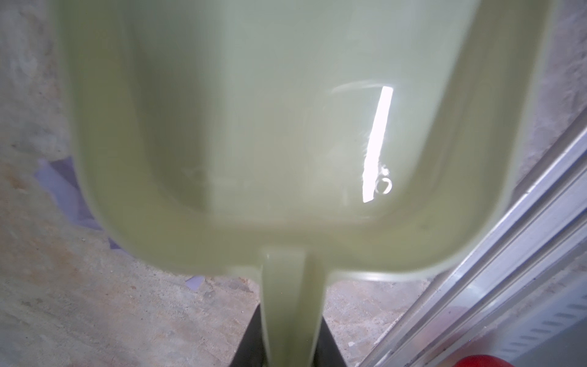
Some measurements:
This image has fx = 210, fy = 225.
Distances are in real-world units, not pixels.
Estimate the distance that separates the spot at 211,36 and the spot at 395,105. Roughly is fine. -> It's about 69 millimeters.
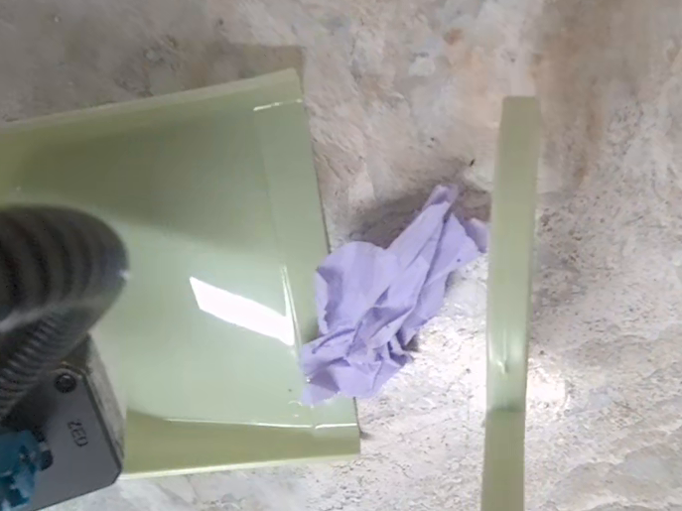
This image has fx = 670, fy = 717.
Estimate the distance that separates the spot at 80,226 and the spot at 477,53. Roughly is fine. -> It's about 156 millimeters.
